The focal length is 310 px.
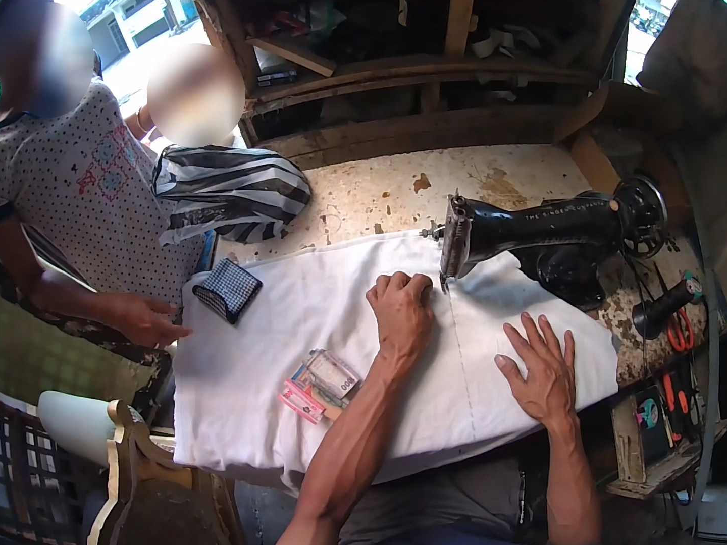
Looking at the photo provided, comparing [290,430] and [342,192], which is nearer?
[290,430]

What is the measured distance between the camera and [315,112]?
69.4cm

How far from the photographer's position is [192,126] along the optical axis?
521 mm

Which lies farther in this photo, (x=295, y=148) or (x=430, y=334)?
(x=295, y=148)

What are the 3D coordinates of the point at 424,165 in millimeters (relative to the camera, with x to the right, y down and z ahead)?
(127, -227, 622)

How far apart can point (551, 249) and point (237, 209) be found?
543 millimetres

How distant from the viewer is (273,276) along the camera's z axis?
537 mm

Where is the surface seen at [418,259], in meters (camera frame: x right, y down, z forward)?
(0.093, -0.022, 0.516)

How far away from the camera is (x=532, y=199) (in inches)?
21.63

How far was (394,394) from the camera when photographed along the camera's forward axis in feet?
1.226

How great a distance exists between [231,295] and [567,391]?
55.4 centimetres

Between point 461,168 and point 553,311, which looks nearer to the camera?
point 553,311

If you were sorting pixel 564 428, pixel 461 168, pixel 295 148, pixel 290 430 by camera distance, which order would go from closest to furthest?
1. pixel 564 428
2. pixel 290 430
3. pixel 461 168
4. pixel 295 148

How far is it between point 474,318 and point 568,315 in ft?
0.532

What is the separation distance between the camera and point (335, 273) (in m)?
0.516

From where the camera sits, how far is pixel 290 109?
63.8 centimetres

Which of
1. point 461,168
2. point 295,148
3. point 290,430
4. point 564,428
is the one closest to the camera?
point 564,428

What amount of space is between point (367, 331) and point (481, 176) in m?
0.398

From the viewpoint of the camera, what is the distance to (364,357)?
0.445 metres

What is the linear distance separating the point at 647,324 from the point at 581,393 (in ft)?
0.640

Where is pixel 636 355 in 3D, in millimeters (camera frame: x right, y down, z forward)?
(469, 145, 365)

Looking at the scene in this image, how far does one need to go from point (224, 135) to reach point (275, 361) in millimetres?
441

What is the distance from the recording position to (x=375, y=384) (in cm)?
38.1
